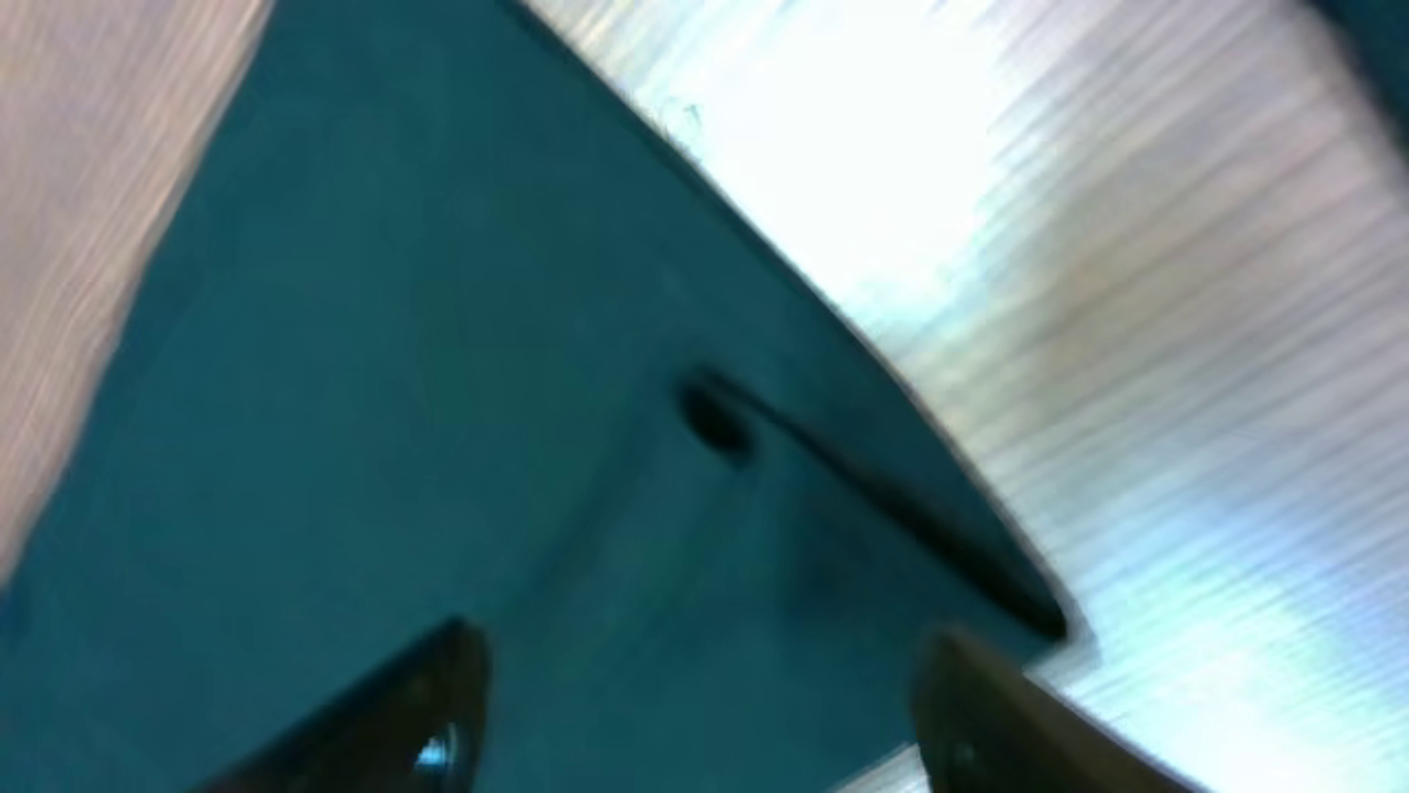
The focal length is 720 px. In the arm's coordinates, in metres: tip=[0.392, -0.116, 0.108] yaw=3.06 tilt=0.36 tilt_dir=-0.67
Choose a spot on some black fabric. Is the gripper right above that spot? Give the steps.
Black fabric: at (408, 441)
Going straight down, the gripper lands at: (820, 429)
Gap right in the image ≈ -0.143 m
Gap up in the image ≈ -0.018 m
Image right, in the arm's axes = (cos(yaw), sin(yaw)) = (cos(3.06), sin(3.06)) = (-0.997, 0.082)
Image up, in the arm's axes = (-sin(yaw), cos(yaw)) = (-0.082, -0.997)
Move = gap right × image right + gap up × image up = -0.143 × (-0.997, 0.082) + (-0.018) × (-0.082, -0.997) = (0.144, 0.006) m
Goal = tip + move = (0.392, -0.116) + (0.144, 0.006) = (0.536, -0.110) m
Distance to move = √(0.144² + 0.006²) = 0.144 m
Lined up (within 0.02 m)? 0.144 ≥ 0.02, so no
